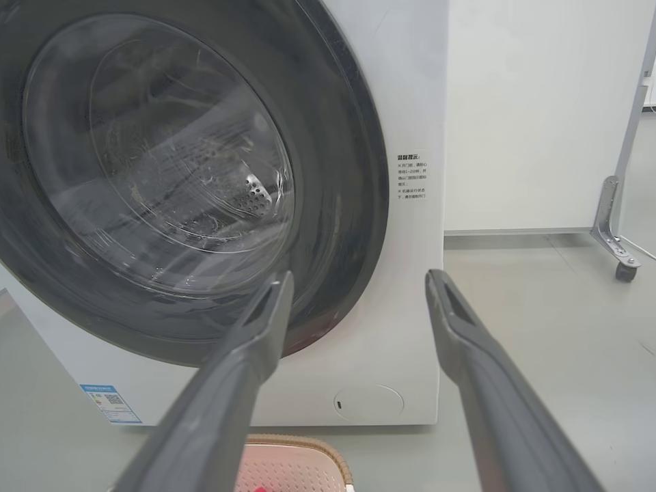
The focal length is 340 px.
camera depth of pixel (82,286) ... 44.1 centimeters
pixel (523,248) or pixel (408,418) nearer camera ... Pixel (408,418)
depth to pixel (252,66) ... 29.1 centimeters
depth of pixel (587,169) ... 81.4 centimeters
